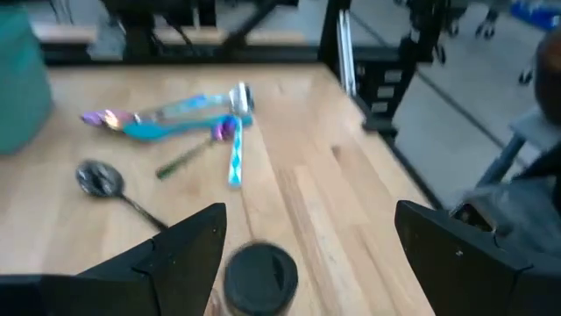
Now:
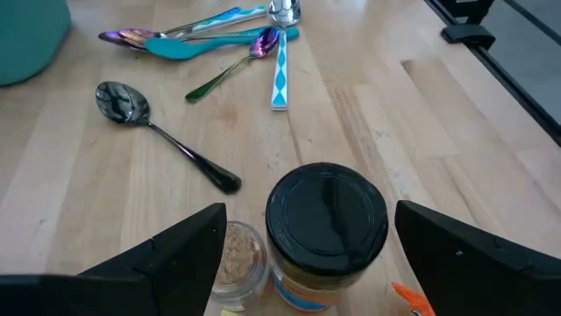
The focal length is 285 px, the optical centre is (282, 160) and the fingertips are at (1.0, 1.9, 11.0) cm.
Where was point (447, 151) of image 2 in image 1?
[361, 220]
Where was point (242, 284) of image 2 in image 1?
out of view
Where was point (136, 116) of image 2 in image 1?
[113, 191]
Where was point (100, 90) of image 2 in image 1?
[83, 170]
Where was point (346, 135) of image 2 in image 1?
[287, 207]
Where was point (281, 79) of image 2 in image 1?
[237, 160]
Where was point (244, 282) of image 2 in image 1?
out of view
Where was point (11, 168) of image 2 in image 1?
out of view
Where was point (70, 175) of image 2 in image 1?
[48, 244]
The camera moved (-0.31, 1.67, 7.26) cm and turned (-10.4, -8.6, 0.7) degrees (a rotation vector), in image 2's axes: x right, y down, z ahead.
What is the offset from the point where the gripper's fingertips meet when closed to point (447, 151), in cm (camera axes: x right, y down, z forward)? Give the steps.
Same point in image 1: (361, 220)
Lens distortion: small
Corrected for the turn = (361, 220) rotated by (10.4, 8.6, -0.7) degrees = (408, 168)
Disparity in x = 408 - 447 = -39 px
Pixels from centre = 408 - 282 = 126 px
Depth = (focal length * move right - pixels from centre * move ahead) / disparity = (285 * (-0.31) - 126 * 7.26) / (-39) = (-88.35 - 914.76) / (-39) = -1003.11 / (-39) = 25.7 cm
Right of the camera = (x - centre x) * depth / focal length = (447 - 282) * 25.7 / 285 = 14.9 cm
Down from the camera = (y - centre y) * depth / focal length = (151 - 160) * 25.7 / 285 = -0.8 cm
From the fingertips = (right, down, depth) - fingertips = (14.9, -0.8, 25.7) - (1.0, 1.9, 11.0) = (13.9, -2.7, 14.7) cm
Would closing now pinch that exact spot? no
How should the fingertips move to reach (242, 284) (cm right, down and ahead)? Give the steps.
Same point in image 1: out of view, so can't triangulate
Estimated depth: about 13.5 cm
Right of the camera = (x - centre x) * depth / focal length = (242 - 282) * 13.5 / 285 = -1.9 cm
Down from the camera = (y - centre y) * depth / focal length = (284 - 160) * 13.5 / 285 = 5.9 cm
From the fingertips = (right, down, depth) - fingertips = (-1.9, 5.9, 13.5) - (1.0, 1.9, 11.0) = (-2.9, 4.0, 2.5) cm
Would closing now pinch that exact spot? no
